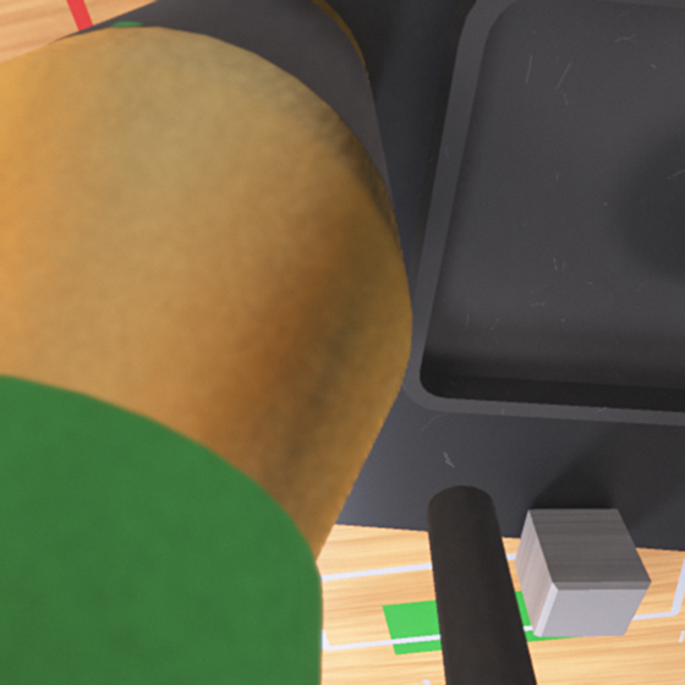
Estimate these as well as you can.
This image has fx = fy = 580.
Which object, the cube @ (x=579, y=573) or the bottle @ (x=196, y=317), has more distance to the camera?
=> the cube
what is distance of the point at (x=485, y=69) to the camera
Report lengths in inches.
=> 4.3 in
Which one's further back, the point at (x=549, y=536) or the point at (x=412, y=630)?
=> the point at (x=412, y=630)
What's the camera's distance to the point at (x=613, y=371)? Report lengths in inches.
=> 5.9 in
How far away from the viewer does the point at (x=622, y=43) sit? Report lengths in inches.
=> 4.2 in
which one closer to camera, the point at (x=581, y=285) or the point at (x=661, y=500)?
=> the point at (x=581, y=285)
